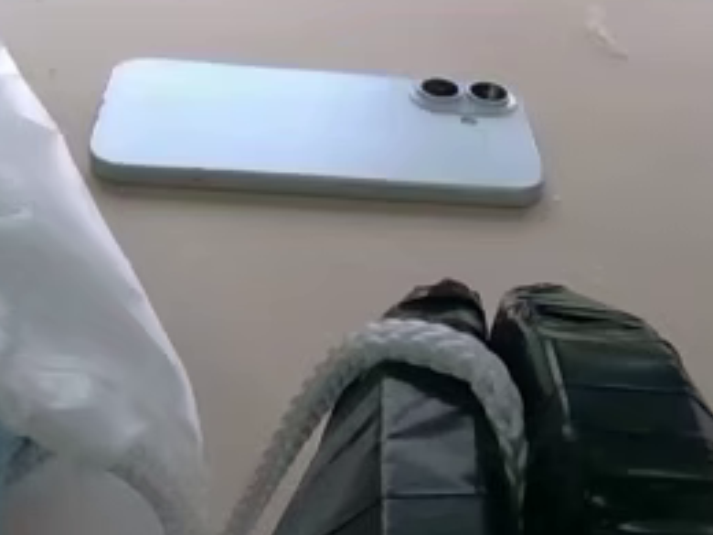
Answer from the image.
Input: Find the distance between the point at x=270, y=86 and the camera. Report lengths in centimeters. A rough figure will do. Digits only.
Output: 34
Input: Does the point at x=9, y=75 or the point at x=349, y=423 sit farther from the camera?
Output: point at x=9, y=75
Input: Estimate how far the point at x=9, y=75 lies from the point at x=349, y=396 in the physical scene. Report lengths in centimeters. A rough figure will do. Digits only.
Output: 19
